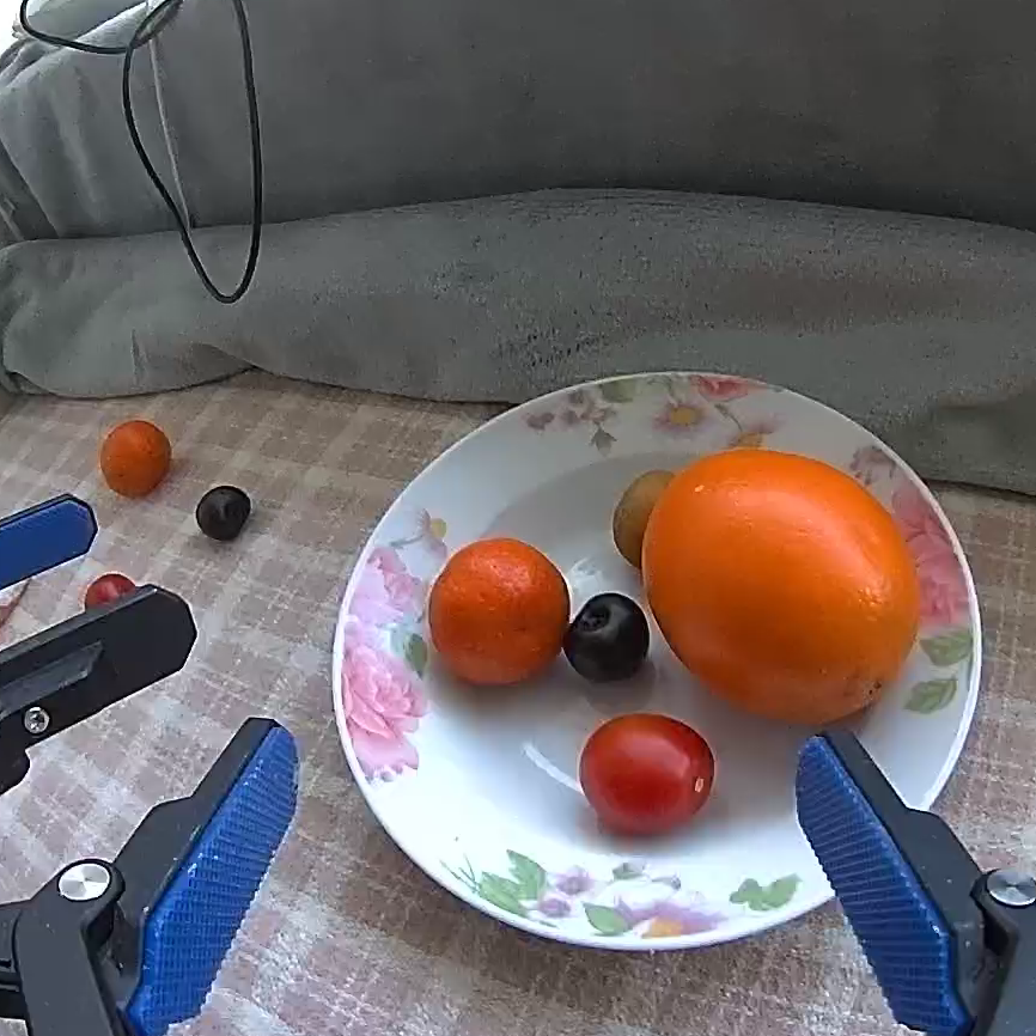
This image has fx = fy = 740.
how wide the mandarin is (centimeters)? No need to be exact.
Approximately 4 cm.
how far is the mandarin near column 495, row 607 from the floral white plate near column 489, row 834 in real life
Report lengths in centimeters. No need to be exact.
My estimate is 6 cm.
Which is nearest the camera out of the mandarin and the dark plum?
The mandarin is closest.
